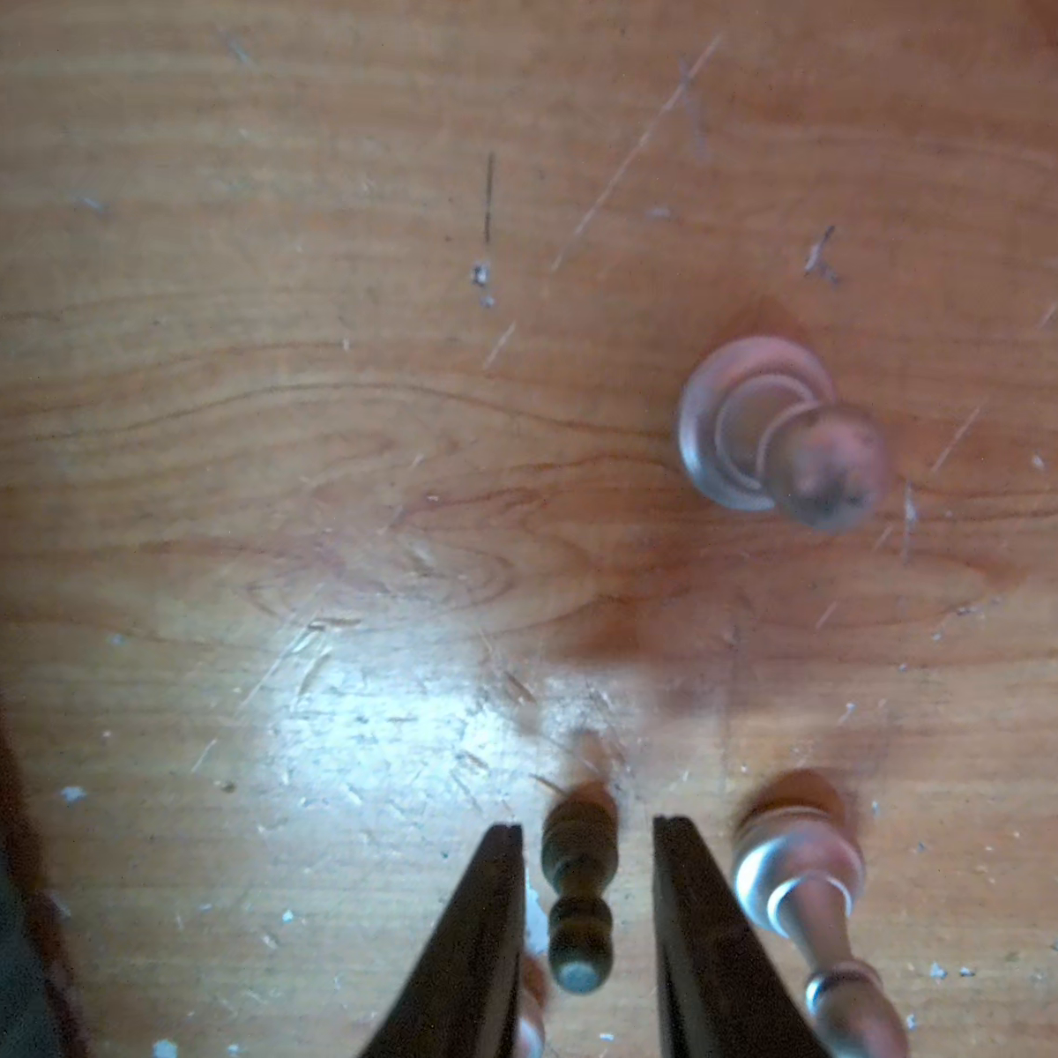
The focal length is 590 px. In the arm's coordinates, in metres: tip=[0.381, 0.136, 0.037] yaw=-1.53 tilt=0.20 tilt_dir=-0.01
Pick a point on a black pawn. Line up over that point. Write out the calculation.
Black pawn: at (580, 831)
Spot straight below the gripper: (591, 763)
Gap right in the picture ≈ -0.001 m
Gap up in the picture ≈ -0.011 m
Picture right, in the arm's axes = (cos(yaw), sin(yaw)) = (cos(-1.53), sin(-1.53)) = (0.041, -0.999)
Picture up, in the arm's axes = (-sin(yaw), cos(yaw)) = (0.999, 0.041)
Move = gap right × picture right + gap up × picture up = -0.001 × (0.041, -0.999) + (-0.011) × (0.999, 0.041) = (-0.011, 0.001) m
New position = tip + move = (0.381, 0.136) + (-0.011, 0.001) = (0.370, 0.137) m
Distance to move = √((-0.011)² + 0.001²) = 0.011 m
Lined up before the move (within 0.02 m)? 0.011 < 0.02, so yes
